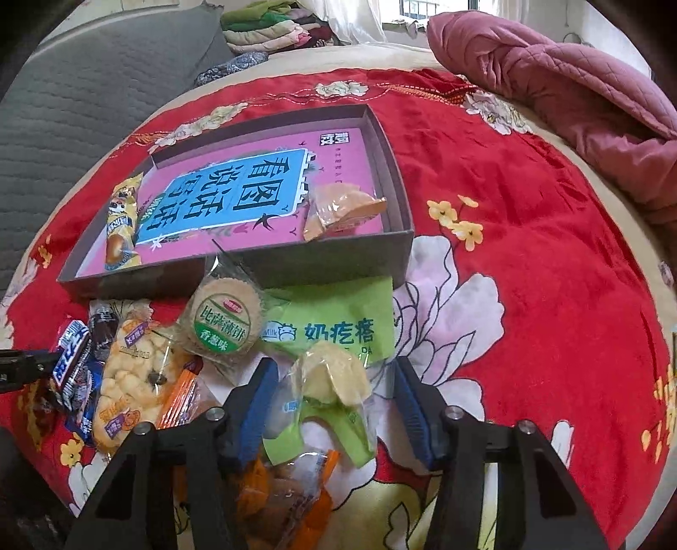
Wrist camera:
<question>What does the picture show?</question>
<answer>A black two-jawed gripper reaches toward wrapped snacks beside a shallow box on a floral bedspread, with folded cloth and bedding behind.</answer>
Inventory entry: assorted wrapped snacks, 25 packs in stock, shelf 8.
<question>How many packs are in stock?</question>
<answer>There are 25 packs in stock.</answer>
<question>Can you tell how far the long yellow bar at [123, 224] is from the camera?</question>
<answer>Around 163 millimetres.</answer>
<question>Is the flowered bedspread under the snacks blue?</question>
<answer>No, it's mainly red.</answer>
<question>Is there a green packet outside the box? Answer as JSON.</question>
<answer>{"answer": "yes"}</answer>
